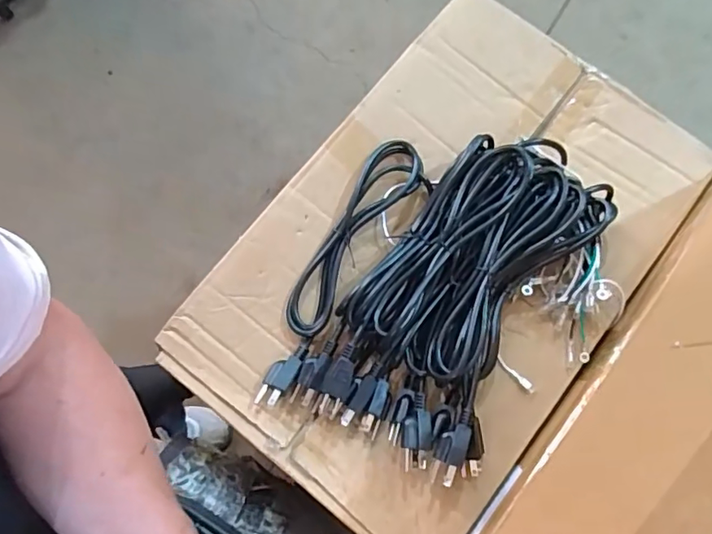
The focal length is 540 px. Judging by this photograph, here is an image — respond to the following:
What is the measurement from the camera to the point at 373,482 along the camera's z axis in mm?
506

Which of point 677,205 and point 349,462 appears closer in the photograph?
point 349,462

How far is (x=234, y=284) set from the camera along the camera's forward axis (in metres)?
0.543

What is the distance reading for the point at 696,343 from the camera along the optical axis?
1.314 feet

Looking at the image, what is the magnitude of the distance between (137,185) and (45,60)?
54.9cm

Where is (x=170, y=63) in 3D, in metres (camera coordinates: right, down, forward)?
(-0.607, -0.664, 1.737)

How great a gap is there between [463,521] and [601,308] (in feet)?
0.807

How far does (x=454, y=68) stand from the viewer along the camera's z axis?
60.7 centimetres

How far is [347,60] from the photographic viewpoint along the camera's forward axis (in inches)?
66.20

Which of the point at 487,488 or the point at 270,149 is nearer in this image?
the point at 487,488

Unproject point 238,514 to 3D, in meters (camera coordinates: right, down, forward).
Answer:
(-0.119, 0.248, 0.536)

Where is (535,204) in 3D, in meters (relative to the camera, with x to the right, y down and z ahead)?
(0.175, -0.061, 0.531)

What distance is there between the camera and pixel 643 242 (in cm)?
56.4

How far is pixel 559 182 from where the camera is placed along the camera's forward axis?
527mm

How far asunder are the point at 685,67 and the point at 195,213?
1.594 meters

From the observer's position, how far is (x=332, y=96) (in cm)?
161.9

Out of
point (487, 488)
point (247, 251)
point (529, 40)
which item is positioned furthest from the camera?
point (529, 40)

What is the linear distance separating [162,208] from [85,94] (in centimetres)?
46.7

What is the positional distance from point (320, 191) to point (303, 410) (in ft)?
0.739

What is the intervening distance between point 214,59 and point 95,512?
64.92 inches

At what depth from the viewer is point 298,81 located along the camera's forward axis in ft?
5.426

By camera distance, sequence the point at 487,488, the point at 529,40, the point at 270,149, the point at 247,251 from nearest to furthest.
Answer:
the point at 487,488 → the point at 247,251 → the point at 529,40 → the point at 270,149
